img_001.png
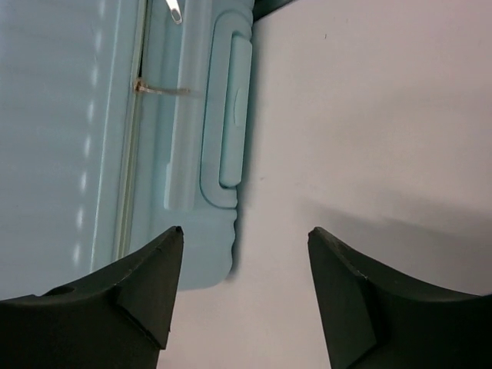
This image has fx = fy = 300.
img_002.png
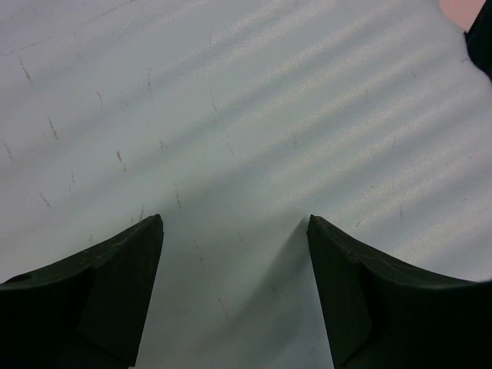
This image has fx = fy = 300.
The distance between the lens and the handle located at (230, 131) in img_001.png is thirty centimetres.
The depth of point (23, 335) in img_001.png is five centimetres.
